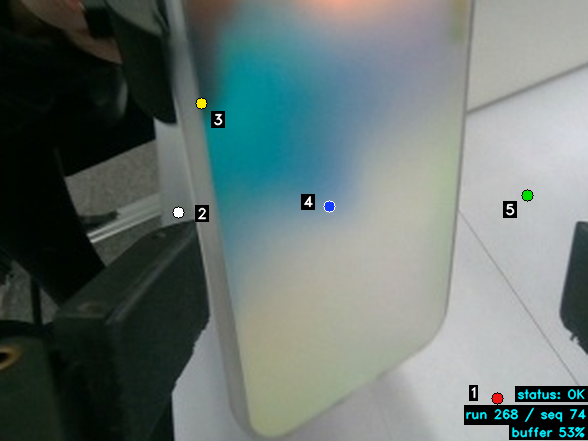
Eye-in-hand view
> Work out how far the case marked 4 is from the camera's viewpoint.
107mm.
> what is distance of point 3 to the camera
86mm.
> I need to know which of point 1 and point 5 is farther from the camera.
Point 5.
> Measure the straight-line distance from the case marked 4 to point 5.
213mm.
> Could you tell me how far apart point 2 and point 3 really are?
285mm.
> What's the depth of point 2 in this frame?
361mm.
